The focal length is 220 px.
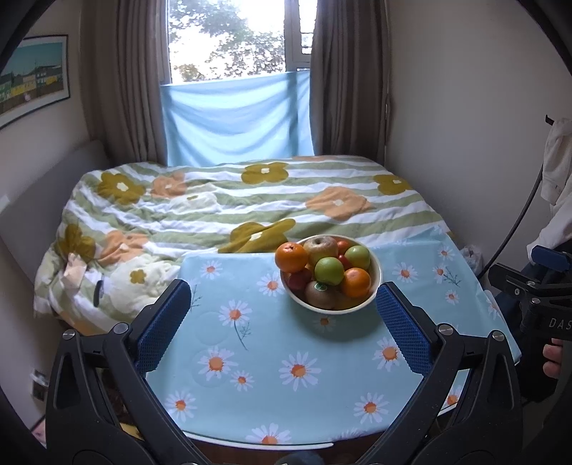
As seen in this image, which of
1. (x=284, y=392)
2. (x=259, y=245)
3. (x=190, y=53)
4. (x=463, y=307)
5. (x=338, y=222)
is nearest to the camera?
(x=284, y=392)

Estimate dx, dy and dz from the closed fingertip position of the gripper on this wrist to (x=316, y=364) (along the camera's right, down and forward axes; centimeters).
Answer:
(5.0, 19.4, 15.9)

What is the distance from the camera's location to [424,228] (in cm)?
76.5

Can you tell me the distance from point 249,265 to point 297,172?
0.824m

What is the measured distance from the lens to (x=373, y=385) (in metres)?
0.245

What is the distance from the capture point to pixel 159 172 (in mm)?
1277

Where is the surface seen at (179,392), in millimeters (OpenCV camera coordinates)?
(-166, 275, 237)

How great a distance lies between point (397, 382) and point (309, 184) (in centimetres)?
97.7

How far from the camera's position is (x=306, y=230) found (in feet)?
2.658

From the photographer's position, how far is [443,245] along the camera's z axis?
0.476 metres

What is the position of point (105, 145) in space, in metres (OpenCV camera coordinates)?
(-1.318, -0.536, 1.154)

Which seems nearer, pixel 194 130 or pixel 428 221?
pixel 428 221

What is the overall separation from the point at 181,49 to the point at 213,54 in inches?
10.08

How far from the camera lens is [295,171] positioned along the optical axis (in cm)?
121.1

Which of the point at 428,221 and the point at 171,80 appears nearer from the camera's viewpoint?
the point at 428,221

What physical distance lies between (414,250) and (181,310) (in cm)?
53.5

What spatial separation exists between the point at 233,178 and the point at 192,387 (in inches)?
41.38

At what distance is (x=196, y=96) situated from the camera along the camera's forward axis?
1312 millimetres

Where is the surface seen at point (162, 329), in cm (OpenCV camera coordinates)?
(-5.3, 4.8, 7.6)

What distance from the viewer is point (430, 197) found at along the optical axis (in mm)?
1064

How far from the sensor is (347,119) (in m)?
1.421

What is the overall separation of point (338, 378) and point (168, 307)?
30.3 cm

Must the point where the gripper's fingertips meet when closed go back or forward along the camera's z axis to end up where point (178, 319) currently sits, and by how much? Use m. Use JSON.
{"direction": "back", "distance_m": 0.039}

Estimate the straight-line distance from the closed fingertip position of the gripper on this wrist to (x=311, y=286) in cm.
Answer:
25.6

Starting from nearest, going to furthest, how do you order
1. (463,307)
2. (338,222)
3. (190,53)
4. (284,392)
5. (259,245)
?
(284,392), (463,307), (259,245), (338,222), (190,53)

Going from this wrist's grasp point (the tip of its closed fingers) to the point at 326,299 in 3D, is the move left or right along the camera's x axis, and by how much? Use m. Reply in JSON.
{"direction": "right", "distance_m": 0.070}
